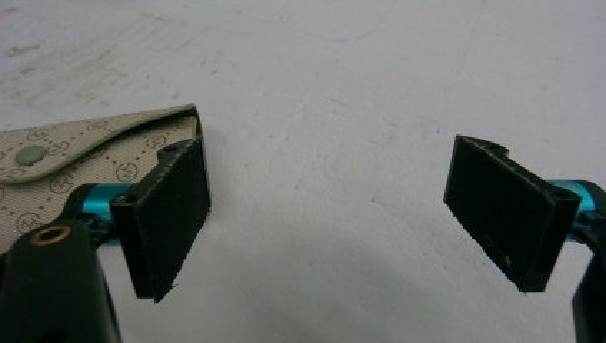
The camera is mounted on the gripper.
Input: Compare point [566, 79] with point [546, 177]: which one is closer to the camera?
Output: point [546, 177]
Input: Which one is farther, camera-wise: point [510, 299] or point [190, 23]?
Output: point [190, 23]
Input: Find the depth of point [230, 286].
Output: 12.2 cm
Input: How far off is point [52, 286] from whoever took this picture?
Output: 5.1 cm
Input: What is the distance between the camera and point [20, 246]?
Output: 6.0 cm
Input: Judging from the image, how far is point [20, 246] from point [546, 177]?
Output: 20.3 cm
